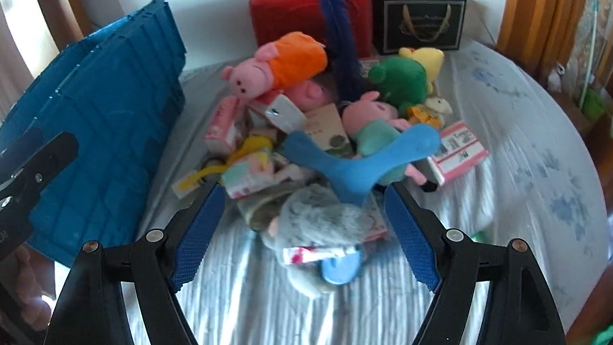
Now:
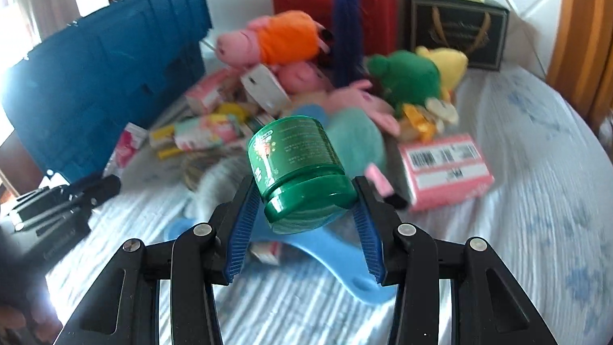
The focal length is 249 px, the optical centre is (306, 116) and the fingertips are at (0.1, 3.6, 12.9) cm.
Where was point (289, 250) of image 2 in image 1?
[368, 247]
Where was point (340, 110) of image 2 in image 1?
[366, 124]
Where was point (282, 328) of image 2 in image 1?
[391, 303]
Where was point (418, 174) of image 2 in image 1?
[440, 163]
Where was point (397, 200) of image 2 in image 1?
[430, 185]
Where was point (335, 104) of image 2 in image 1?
[356, 118]
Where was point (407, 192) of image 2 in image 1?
[435, 177]
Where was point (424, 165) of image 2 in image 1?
[442, 155]
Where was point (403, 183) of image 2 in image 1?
[428, 171]
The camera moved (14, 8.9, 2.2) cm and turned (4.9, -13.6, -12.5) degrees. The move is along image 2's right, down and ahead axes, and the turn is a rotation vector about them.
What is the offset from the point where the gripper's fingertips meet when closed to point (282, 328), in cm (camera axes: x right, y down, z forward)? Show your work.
In image 1: (391, 303)
Lens distortion: too large to triangulate
Estimated depth ≈ 18.9 cm
Right of the camera ≈ -2.5 cm
Down from the camera ≈ 22.1 cm
From the fingertips = (right, down, depth) - fingertips = (-2.5, 22.1, 18.9) - (0.1, 3.6, 12.9) = (-2.6, 18.5, 6.0) cm
Would the fingertips close on that exact spot? no
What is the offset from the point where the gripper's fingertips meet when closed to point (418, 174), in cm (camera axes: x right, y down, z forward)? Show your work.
In image 1: (440, 163)
Lens distortion: too large to triangulate
Estimated depth ≈ 27.2 cm
Right of the camera ≈ 13.4 cm
Down from the camera ≈ 6.9 cm
From the fingertips = (right, down, depth) - fingertips = (13.4, 6.9, 27.2) - (0.1, 3.6, 12.9) = (13.3, 3.3, 14.3) cm
Would the fingertips close on that exact spot? no
